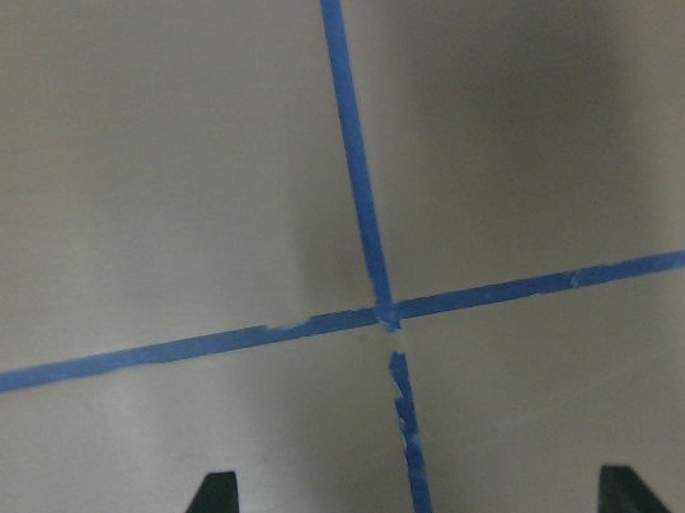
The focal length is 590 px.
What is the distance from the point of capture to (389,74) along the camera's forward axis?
0.304m

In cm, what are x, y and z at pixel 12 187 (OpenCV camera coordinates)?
(-16.2, -3.4, 29.7)

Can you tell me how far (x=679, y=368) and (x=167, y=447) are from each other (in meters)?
0.285

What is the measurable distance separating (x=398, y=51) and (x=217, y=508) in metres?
0.244

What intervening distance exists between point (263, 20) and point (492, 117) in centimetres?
12.7

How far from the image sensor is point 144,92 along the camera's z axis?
298 millimetres

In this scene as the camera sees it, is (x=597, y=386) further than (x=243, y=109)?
Yes

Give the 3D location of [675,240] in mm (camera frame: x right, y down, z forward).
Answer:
(185, -9, 320)

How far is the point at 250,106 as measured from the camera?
0.301 m

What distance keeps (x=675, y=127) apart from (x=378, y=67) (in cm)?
16.6

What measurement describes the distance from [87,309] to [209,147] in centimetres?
10.2

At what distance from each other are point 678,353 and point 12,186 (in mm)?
363

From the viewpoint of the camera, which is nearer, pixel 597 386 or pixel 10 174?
pixel 10 174

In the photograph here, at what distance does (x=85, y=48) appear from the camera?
0.966 ft

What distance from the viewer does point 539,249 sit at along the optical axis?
12.41 inches

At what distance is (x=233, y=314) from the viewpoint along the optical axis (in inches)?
12.12

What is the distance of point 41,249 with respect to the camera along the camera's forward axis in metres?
0.300

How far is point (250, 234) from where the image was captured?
1.003 feet

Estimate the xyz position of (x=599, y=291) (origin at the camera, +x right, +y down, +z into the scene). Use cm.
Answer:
(14.1, 1.9, 31.9)

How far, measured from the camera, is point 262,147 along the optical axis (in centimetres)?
30.3
